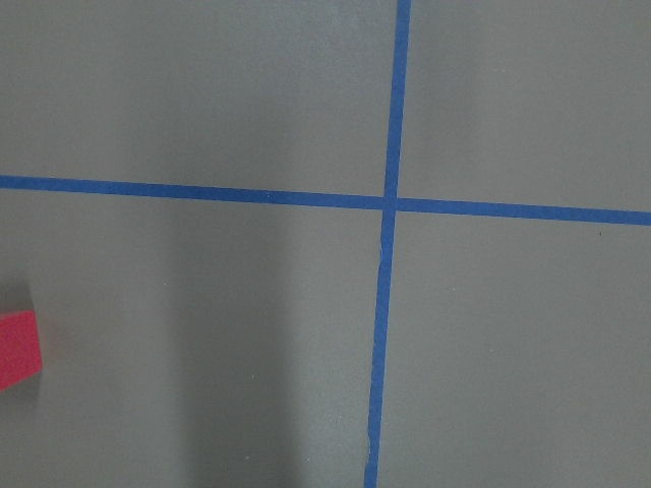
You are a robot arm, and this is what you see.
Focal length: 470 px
depth of the surface at (229, 353) ... 0.368 meters.
camera range to the surface at (394, 186) ... 0.357 meters.
the surface at (620, 145) to the surface at (206, 370) straight line ... 0.360 meters.
estimated depth of the surface at (620, 145) ... 0.351 meters.
the surface at (398, 334) depth value ... 0.364 meters.
lens-to-surface at (540, 212) distance ... 0.356 meters.
the surface at (206, 370) z-depth ... 0.370 meters.
straight-line distance the surface at (333, 376) to the surface at (398, 334) ... 0.061 meters.
